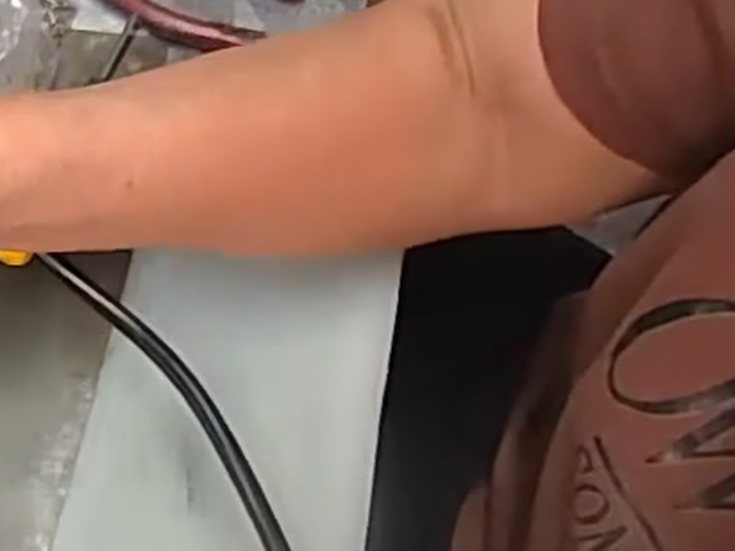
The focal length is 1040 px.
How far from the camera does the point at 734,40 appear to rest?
0.930 ft

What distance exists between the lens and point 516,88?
0.33m

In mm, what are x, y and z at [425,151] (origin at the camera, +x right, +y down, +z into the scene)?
(15, -38, 332)

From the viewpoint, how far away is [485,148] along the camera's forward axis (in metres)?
0.34

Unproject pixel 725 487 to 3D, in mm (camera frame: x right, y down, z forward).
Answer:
(77, 48, 283)

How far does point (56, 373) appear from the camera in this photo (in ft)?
1.16

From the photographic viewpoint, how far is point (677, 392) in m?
0.28

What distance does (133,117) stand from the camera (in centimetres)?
28.5

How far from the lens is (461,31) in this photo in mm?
321

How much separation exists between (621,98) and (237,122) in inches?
3.96

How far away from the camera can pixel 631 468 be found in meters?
0.29

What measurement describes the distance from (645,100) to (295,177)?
93 mm

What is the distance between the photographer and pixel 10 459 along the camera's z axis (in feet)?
1.11

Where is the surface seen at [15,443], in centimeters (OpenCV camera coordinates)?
(-11.8, 5.8, 34.0)
